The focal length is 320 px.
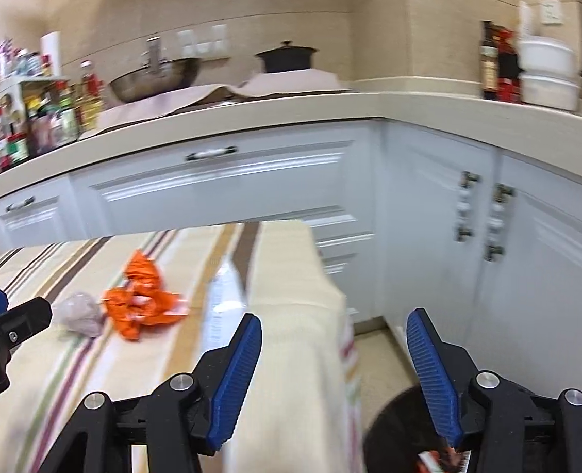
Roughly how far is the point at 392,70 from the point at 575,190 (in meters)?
0.73

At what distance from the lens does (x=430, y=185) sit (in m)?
0.56

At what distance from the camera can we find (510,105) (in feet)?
0.92

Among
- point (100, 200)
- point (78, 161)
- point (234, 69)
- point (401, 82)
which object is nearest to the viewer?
point (78, 161)

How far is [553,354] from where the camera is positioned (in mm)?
281

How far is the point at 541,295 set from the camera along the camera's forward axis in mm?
309

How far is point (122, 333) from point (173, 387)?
8.95 inches

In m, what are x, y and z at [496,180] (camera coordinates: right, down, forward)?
(0.285, -0.081, 0.372)

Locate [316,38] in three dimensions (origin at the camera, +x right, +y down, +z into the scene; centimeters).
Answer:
(7.7, -78.2, 107.4)

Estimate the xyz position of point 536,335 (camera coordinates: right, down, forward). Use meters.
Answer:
(0.326, 0.135, 0.316)

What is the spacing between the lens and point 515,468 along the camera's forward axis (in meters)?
0.04

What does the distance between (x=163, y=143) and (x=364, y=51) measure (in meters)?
0.79

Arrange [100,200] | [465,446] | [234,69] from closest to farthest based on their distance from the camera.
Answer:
[465,446]
[100,200]
[234,69]

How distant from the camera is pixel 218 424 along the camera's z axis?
69mm

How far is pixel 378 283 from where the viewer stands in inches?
36.13

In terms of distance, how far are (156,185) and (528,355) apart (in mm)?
800

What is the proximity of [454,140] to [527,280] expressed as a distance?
0.25 m

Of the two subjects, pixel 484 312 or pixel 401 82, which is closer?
pixel 484 312

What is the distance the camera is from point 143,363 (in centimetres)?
23.3

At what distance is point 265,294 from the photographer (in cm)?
30.8

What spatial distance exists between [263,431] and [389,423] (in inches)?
9.54

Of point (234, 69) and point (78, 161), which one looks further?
point (234, 69)

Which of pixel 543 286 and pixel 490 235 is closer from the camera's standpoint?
pixel 543 286
